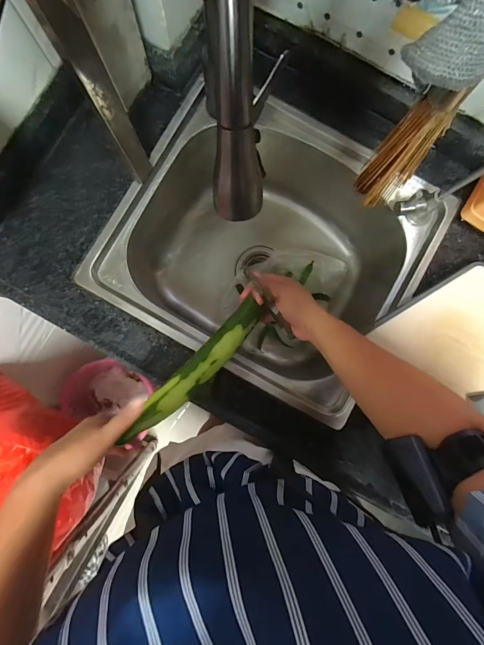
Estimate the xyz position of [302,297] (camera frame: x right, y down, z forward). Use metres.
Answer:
(0.080, -0.034, 0.427)

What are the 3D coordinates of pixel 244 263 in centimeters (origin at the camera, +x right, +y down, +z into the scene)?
(0.5, -12.8, 69.3)

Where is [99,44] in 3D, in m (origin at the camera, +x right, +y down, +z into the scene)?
(-0.164, -0.319, 0.368)

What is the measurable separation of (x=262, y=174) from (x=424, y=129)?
147 millimetres

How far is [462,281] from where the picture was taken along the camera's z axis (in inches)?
18.29

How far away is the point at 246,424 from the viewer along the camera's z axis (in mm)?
469

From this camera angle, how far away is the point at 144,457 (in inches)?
42.18

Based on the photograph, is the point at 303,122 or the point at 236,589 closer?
the point at 236,589

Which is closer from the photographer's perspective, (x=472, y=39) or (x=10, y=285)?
(x=472, y=39)

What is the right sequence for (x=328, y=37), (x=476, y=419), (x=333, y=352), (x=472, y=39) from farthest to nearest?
(x=328, y=37), (x=333, y=352), (x=476, y=419), (x=472, y=39)

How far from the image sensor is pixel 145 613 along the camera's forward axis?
168mm

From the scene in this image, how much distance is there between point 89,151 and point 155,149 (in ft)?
0.32

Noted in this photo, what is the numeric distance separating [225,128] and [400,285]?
0.38 m

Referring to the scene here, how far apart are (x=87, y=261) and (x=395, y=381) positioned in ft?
1.48

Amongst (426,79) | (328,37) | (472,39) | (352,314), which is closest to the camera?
(472,39)

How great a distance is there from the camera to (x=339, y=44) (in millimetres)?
458

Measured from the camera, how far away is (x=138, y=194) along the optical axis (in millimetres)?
501

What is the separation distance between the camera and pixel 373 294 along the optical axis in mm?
603

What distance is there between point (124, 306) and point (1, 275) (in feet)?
0.63

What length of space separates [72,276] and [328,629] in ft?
1.63

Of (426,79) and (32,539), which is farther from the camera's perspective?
(32,539)

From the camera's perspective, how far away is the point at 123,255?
0.50 meters

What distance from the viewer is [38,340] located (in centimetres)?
77.5
